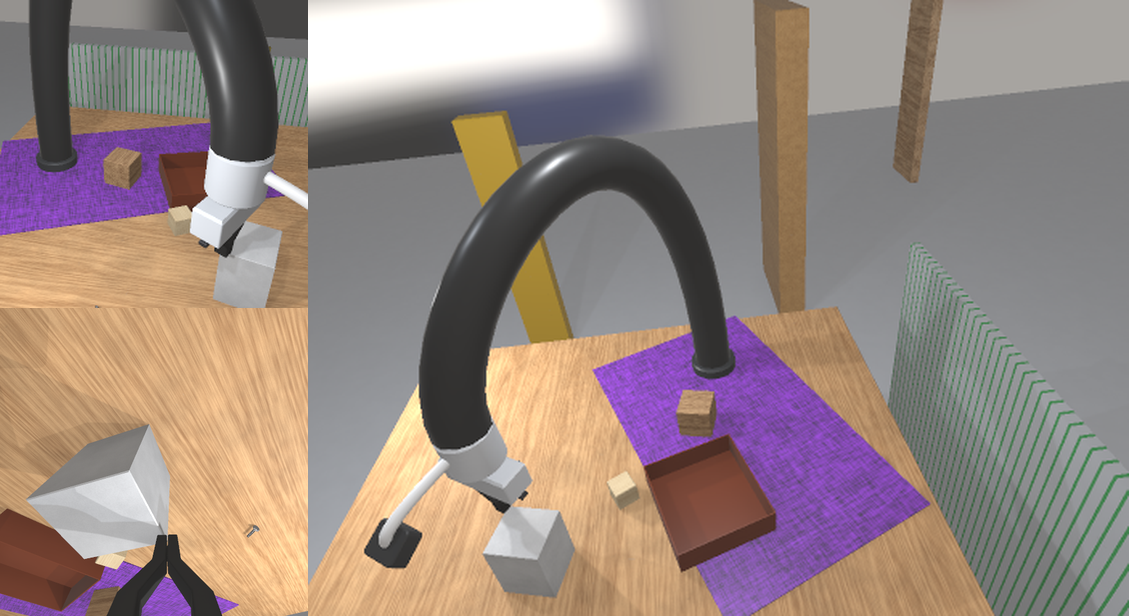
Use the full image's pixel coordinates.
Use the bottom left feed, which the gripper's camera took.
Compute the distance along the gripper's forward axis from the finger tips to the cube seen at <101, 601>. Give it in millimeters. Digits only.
80

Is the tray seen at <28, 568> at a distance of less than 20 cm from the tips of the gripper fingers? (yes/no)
no

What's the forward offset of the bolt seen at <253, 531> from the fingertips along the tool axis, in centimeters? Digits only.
9.4

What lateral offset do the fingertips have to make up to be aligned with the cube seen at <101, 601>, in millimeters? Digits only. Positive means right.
-138

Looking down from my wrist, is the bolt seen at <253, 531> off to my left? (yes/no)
no

